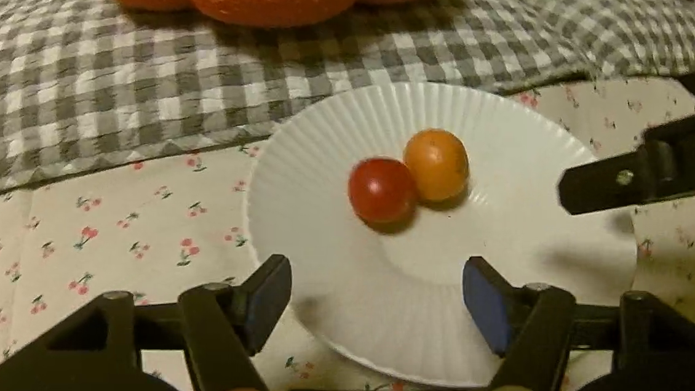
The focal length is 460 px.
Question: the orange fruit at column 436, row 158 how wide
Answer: About 1.4 inches.

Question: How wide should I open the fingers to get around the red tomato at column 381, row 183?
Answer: About 1.5 inches.

